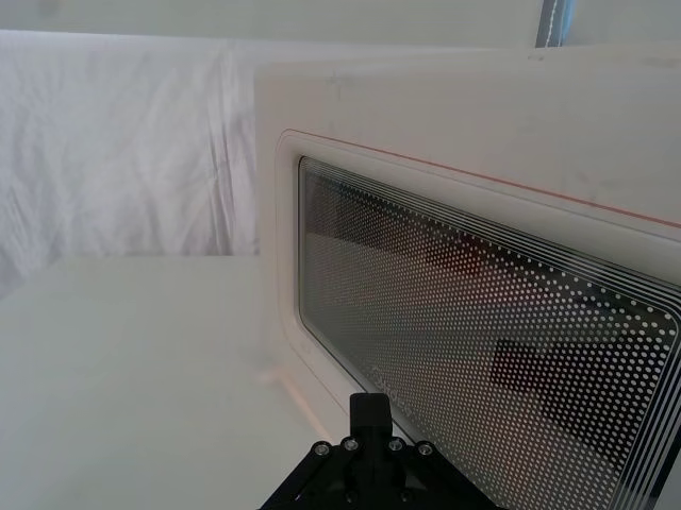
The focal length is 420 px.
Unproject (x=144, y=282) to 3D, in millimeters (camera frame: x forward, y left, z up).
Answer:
(536, 255, -34)

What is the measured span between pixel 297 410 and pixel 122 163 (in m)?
0.482

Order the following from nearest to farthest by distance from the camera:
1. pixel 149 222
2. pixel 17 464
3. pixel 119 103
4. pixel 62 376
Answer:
pixel 17 464
pixel 62 376
pixel 119 103
pixel 149 222

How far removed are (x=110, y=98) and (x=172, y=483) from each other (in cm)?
53.7

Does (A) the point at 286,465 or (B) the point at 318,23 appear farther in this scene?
(B) the point at 318,23

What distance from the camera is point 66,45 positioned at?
22.55 inches

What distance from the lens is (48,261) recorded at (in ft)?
2.148

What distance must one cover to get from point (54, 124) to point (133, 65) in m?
0.143

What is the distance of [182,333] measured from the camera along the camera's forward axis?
43.7 centimetres

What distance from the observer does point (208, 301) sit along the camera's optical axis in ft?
1.630

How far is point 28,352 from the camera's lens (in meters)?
0.399

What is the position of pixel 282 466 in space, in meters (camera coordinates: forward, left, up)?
(0.295, 0.043, -0.149)

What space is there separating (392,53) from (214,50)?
0.256 m

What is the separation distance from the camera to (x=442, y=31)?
2.770 ft

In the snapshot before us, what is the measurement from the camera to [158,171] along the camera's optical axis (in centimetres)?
63.2

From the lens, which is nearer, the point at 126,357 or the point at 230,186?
the point at 126,357

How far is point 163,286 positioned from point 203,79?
0.991 ft

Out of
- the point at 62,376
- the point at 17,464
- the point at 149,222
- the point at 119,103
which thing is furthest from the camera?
the point at 149,222

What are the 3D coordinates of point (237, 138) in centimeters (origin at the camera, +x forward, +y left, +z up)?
(63.0, 15.8, 17.5)

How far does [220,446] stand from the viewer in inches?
12.16

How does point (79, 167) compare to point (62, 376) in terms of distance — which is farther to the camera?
point (79, 167)

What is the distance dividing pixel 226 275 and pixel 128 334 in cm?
15.4

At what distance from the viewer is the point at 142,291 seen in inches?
20.20
